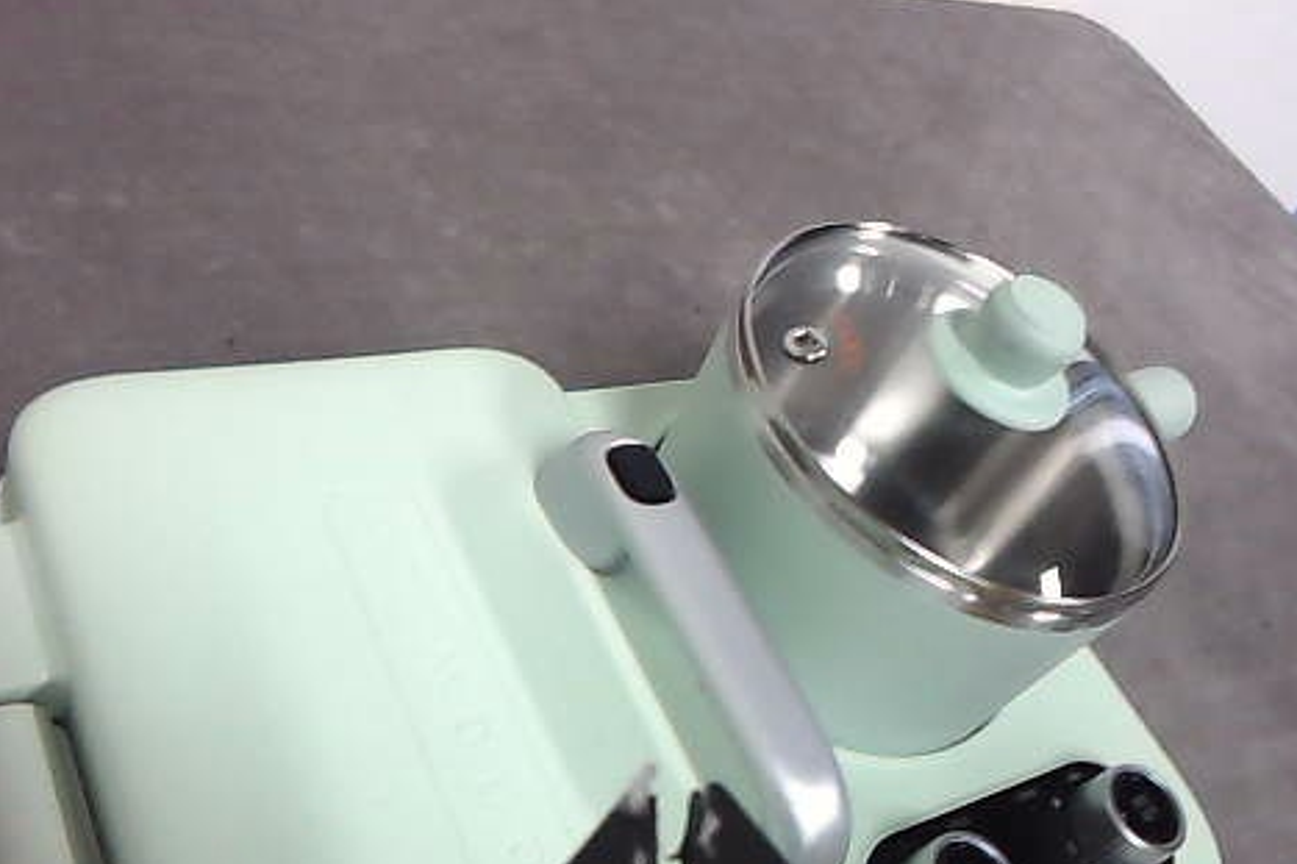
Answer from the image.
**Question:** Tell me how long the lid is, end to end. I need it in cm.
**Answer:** Approx. 15.4 centimetres.

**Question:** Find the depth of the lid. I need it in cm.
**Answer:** Approx. 37.0 centimetres.

